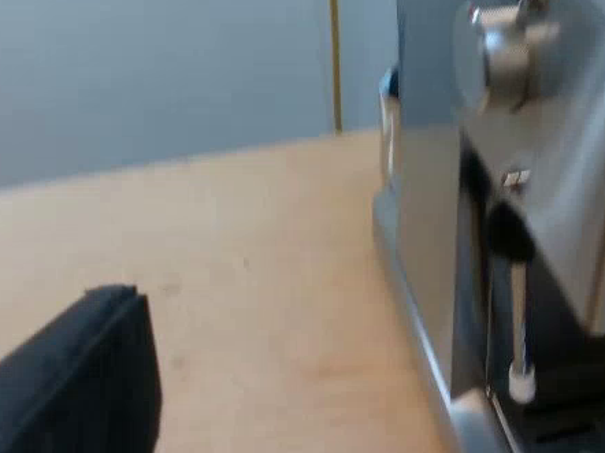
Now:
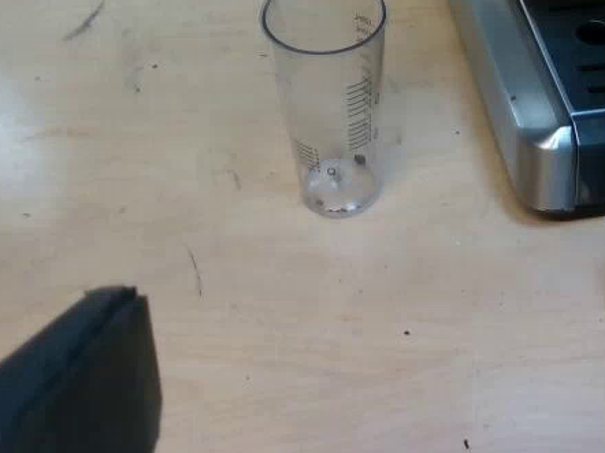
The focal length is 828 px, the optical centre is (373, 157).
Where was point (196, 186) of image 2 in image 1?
out of view
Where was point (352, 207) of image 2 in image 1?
out of view
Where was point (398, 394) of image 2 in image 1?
out of view
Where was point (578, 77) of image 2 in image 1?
out of view
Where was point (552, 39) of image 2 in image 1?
out of view
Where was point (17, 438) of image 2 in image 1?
on the gripper
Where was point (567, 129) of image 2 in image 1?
out of view
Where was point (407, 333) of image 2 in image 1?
out of view
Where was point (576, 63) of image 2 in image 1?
out of view
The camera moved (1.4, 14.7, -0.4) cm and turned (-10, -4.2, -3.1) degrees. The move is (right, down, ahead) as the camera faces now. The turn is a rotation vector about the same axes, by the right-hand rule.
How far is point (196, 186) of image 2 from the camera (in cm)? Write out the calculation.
Match in image 1: out of view, so can't triangulate
Depth by eye ≈ 42.6 cm
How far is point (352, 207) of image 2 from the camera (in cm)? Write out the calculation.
Match in image 1: out of view, so can't triangulate
Depth by eye ≈ 41.3 cm
